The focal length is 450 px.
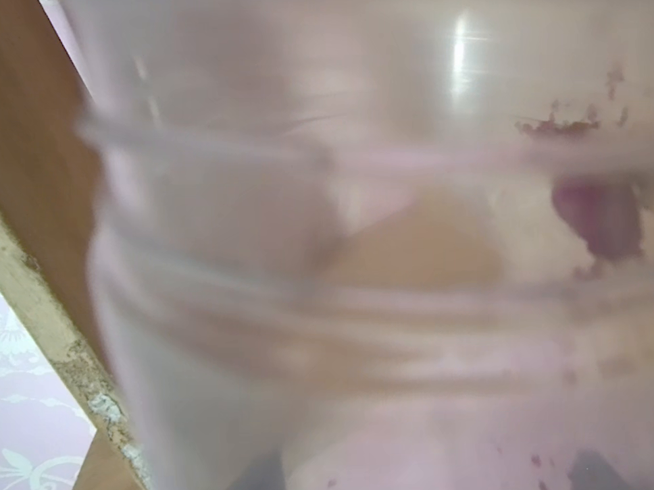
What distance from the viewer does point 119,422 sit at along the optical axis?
0.726 feet

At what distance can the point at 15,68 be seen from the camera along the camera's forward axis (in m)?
0.263

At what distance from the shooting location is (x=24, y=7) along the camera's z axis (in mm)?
315

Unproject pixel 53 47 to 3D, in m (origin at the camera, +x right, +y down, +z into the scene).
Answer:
(-0.170, -0.121, 0.334)

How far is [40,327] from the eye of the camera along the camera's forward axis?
20.6 centimetres

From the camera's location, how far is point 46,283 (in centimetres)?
20.3

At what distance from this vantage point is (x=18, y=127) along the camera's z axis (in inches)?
9.34

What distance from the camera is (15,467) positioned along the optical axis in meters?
0.441

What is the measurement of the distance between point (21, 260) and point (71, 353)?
0.126 feet

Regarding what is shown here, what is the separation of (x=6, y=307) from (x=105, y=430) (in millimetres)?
249

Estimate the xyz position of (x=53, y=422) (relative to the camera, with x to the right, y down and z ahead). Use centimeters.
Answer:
(-21.2, 13.3, 43.8)

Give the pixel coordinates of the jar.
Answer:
(430,237)

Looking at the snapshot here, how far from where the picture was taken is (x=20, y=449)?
0.438 meters

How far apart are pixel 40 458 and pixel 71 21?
32.4 centimetres
